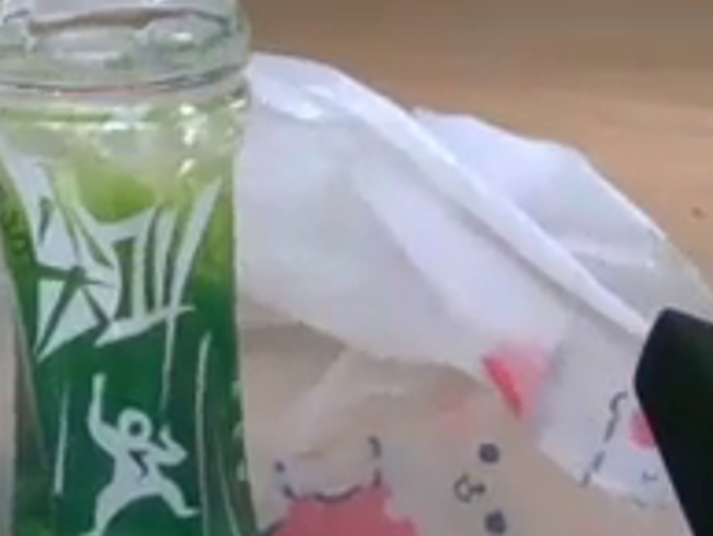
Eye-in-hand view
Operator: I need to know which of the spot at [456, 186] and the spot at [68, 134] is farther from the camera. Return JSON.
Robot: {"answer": "spot at [456, 186]"}
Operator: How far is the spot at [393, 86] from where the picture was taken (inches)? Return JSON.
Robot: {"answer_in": 23.4}
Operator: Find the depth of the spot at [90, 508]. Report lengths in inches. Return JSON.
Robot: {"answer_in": 12.4}
